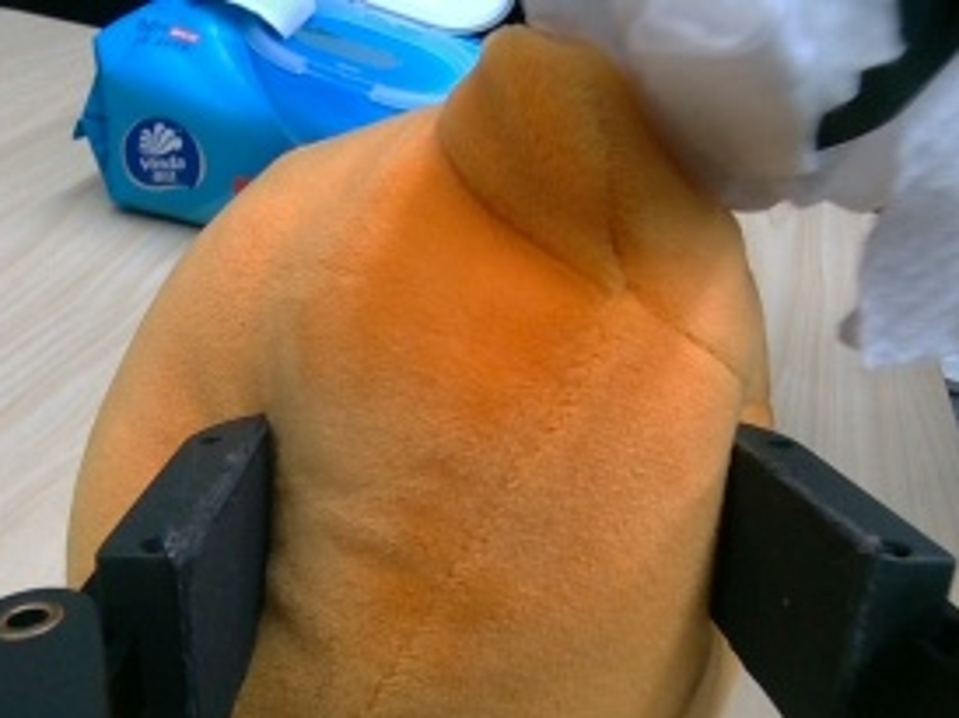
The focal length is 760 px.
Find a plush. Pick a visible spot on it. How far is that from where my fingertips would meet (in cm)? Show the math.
Where the fingertips would meet: pixel (481, 471), depth ≈ 11.4 cm
Plush: pixel (463, 292), depth ≈ 8.1 cm
Ahead = object depth - fingertip depth = 8.1 - 11.4 = -3.3 cm
Right of the fingertips ≈ -0.5 cm
Down from the fingertips ≈ -2.1 cm
Straight-line distance = √(ahead² + right² + down²) = √((-3.3)² + (-0.5)² + (-2.1)²) = 3.9 cm
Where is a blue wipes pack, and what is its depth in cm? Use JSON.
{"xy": [218, 92], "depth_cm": 27.7}
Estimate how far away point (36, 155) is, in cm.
35.3
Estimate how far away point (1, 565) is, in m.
0.185
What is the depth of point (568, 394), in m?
0.080
